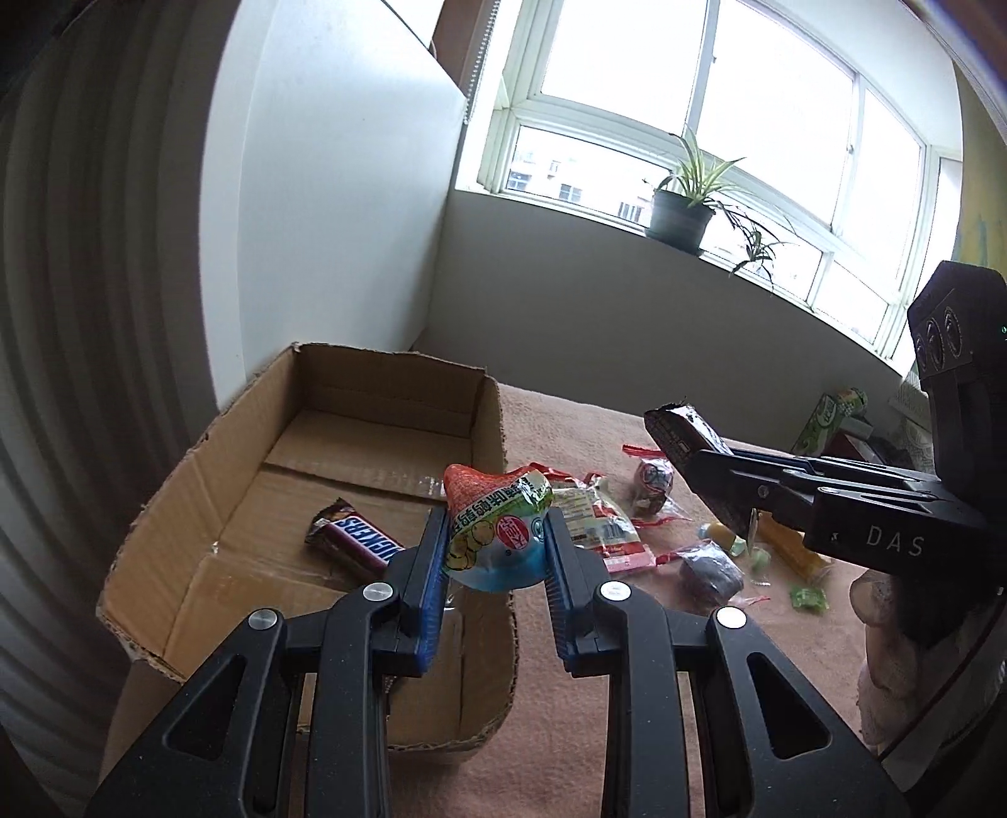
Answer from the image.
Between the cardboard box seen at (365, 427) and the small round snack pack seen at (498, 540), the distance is 23 cm.
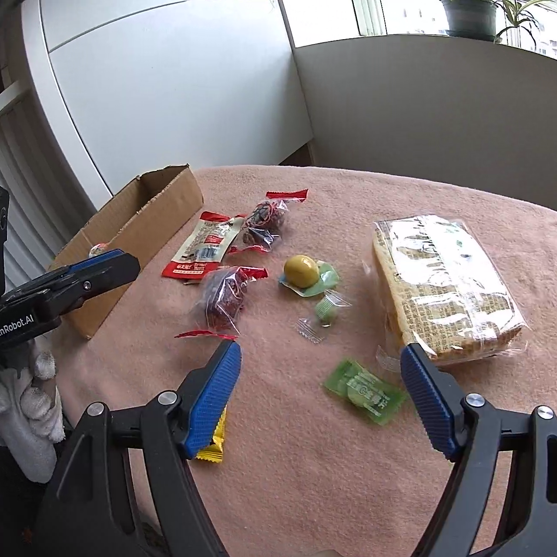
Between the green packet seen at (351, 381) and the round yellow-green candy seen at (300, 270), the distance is 10 cm.
